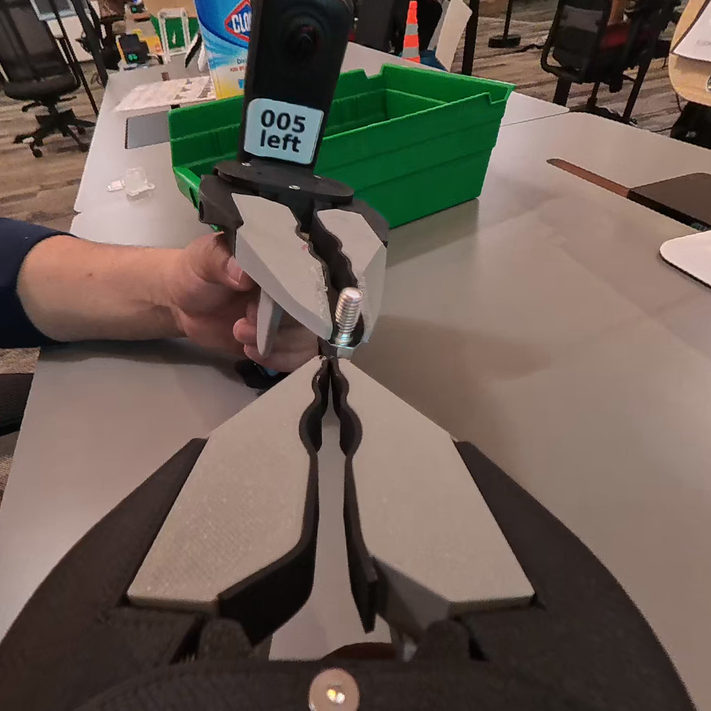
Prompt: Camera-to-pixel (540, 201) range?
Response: 495 millimetres.

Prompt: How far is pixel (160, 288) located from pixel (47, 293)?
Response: 97 millimetres.

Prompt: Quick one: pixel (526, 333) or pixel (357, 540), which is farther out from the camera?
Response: Pixel (526, 333).

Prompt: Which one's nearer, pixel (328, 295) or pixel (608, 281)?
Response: Pixel (328, 295).

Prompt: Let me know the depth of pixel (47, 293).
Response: 311 millimetres.

